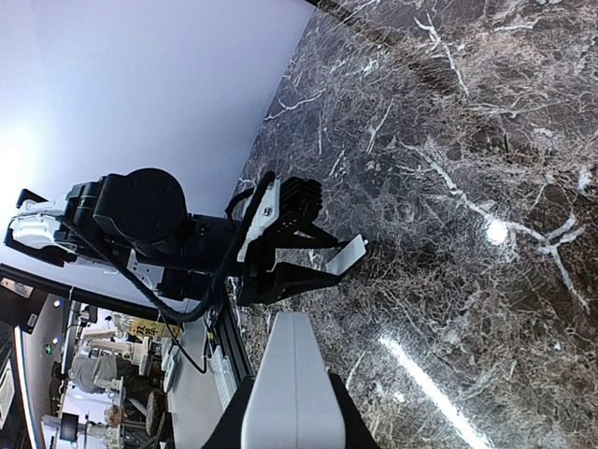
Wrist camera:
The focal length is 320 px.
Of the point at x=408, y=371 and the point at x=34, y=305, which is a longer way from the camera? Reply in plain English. The point at x=34, y=305.
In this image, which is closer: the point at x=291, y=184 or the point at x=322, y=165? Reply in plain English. Pretty sure it's the point at x=291, y=184.
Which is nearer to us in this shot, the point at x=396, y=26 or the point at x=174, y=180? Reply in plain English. The point at x=174, y=180, I think.
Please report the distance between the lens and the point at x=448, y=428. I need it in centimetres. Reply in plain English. Close to 16.8cm.
